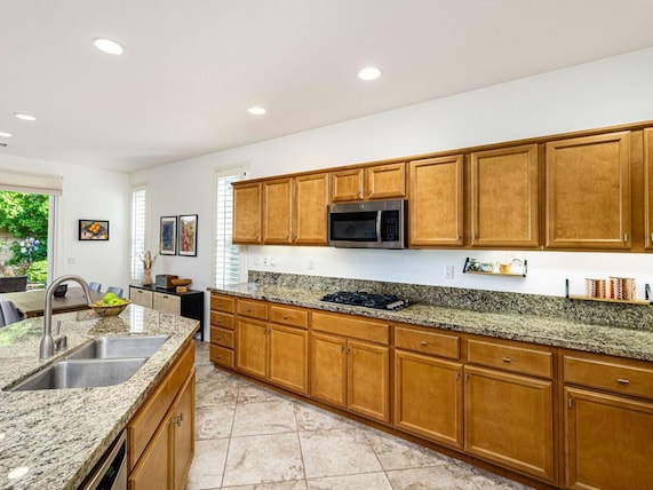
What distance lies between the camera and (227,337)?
12.6 feet

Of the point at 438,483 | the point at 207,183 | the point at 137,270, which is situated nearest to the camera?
the point at 438,483

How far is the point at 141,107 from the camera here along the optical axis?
10.9 feet

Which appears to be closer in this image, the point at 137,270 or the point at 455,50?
the point at 455,50

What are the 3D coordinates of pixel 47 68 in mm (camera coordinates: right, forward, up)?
(-2004, 2558, 1268)

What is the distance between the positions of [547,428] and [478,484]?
0.55 meters

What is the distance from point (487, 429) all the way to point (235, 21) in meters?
2.88

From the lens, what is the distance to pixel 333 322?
3017mm

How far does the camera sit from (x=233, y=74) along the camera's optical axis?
2670 mm

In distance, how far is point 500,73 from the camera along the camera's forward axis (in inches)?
106

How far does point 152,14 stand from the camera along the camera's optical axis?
1.95 m

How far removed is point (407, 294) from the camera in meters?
3.22

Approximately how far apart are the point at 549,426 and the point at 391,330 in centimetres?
107

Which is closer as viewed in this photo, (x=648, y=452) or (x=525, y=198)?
(x=648, y=452)

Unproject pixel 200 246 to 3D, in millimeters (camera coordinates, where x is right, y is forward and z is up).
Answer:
(-1819, 5193, -25)

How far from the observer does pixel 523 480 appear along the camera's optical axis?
224 centimetres

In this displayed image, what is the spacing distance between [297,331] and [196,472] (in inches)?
51.2

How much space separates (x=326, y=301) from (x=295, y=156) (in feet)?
5.99

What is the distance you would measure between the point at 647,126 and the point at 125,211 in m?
6.95

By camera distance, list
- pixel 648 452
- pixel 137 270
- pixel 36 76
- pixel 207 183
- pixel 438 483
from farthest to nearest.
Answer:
pixel 137 270, pixel 207 183, pixel 36 76, pixel 438 483, pixel 648 452

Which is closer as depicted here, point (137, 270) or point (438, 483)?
point (438, 483)

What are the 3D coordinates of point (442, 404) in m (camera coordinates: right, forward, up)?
(0.78, 2.47, -1.08)

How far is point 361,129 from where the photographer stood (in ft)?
11.9
